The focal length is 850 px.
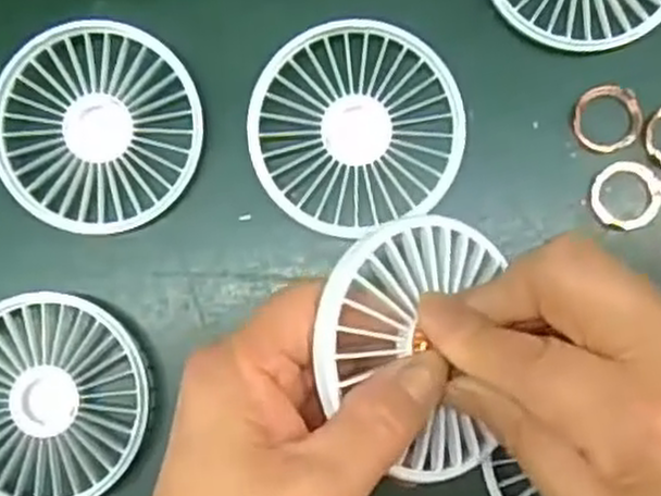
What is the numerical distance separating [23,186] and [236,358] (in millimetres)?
162

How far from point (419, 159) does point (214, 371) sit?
0.144 m

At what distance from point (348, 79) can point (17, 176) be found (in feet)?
0.485

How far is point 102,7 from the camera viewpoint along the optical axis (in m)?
0.372

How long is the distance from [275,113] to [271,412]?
144 mm

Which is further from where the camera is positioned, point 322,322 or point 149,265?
point 149,265

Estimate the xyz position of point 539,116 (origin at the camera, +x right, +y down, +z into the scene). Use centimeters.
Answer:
(8.9, -5.5, 35.7)

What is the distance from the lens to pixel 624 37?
35.0 centimetres

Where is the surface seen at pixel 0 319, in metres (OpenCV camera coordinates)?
(-0.141, 0.030, 0.365)

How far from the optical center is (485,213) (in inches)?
14.13

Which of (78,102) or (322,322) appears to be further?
(78,102)

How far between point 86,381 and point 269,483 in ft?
0.493

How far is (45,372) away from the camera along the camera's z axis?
0.364 meters

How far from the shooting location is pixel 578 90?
35.3 centimetres

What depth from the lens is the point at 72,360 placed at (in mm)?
364

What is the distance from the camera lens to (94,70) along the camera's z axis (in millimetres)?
363

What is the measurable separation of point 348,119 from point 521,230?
0.086 m

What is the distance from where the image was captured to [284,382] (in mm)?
264

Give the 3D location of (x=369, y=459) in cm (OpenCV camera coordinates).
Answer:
(1.1, 6.1, 24.9)

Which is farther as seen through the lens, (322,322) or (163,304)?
(163,304)

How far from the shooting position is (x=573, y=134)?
1.161ft
